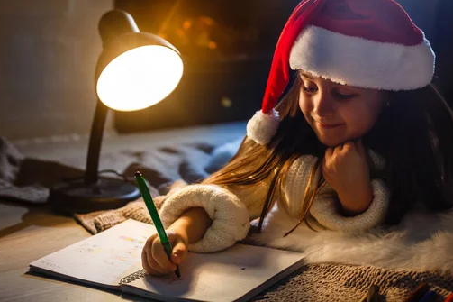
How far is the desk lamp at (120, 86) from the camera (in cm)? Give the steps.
Edges: (125, 10), (66, 212)
Physical size ≈ 39.5 cm
Apparent size = √((125 − 66)² + (212 − 10)²) = 210 px
Focal length ≈ 670 px
Depth = focal length × physical size / apparent size = 670 × 39.5 / 210 = 126.0 cm
